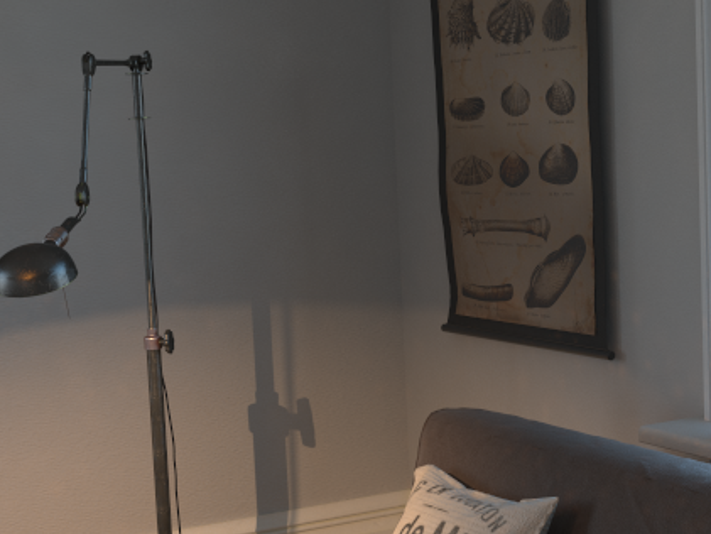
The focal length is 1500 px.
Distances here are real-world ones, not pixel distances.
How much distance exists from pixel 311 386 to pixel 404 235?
53 centimetres

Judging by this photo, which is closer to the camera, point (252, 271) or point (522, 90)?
point (522, 90)

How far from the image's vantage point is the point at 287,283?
14.4 ft

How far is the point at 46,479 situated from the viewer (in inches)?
161

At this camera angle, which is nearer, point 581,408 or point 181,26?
point 581,408

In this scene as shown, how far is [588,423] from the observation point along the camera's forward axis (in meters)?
3.73

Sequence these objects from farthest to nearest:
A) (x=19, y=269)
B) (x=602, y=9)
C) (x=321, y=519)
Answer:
(x=321, y=519) → (x=602, y=9) → (x=19, y=269)

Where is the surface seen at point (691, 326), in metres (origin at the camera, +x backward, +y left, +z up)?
(-3.35, -0.76, -0.14)

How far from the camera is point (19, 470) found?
404cm

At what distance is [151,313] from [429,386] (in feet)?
4.27

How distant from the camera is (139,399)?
4.18m

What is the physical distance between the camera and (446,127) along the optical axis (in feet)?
13.7

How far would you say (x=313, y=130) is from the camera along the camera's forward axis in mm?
4387

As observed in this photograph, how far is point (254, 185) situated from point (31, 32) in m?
0.74

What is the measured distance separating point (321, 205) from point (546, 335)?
0.91 metres

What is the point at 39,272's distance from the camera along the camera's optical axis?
266cm

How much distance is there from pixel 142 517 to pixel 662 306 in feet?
5.35

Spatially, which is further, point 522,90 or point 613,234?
point 522,90

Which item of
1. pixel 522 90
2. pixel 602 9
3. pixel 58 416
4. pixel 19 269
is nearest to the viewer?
pixel 19 269

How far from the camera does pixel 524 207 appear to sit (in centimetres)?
385

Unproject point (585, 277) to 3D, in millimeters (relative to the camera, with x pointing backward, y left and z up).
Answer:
(-3639, -563, -27)

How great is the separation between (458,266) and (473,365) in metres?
0.29

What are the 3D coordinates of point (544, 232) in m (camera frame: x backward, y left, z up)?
(-3.78, -0.48, 0.09)
